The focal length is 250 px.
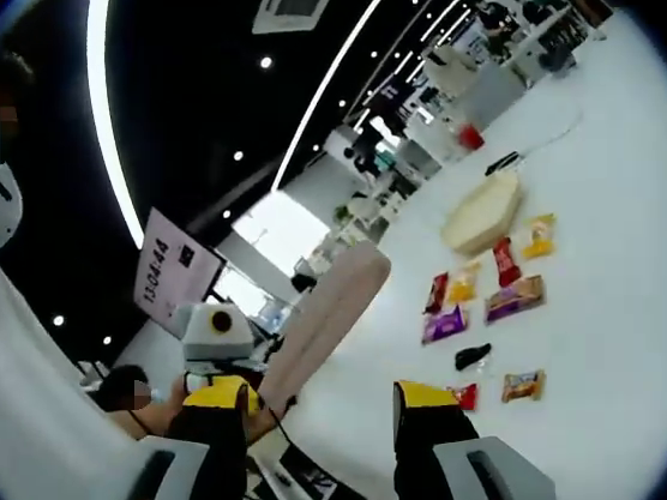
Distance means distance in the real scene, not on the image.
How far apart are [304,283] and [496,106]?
2507 millimetres

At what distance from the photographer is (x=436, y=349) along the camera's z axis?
31.7 cm

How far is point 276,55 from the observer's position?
8.568 feet

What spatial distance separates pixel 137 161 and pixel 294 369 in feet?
10.214

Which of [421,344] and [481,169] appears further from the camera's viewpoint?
[481,169]

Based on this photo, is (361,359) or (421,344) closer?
(421,344)

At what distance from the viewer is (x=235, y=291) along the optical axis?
15.652 ft

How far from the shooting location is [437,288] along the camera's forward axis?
1.349 ft

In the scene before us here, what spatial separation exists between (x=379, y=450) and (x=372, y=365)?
193mm

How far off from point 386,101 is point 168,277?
113.94 inches

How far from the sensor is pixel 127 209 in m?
1.798

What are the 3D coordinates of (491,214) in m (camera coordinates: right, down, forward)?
(0.306, -0.074, 0.422)

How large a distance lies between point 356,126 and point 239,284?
192.35 inches

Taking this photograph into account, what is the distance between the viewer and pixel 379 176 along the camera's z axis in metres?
4.369

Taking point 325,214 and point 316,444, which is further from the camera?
point 325,214

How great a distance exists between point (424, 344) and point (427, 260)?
25.5 centimetres

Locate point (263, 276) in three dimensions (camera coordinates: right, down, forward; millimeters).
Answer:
(-1463, 545, 5146)

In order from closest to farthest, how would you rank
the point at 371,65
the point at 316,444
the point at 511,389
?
the point at 511,389 → the point at 316,444 → the point at 371,65

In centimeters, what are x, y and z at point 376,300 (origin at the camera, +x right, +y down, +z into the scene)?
(11.5, 13.4, 66.5)

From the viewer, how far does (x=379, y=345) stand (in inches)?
18.31

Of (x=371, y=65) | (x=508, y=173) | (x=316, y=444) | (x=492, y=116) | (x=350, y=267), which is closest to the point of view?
(x=350, y=267)

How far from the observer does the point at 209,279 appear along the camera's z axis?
2.710ft

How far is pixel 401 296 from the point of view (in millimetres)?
548
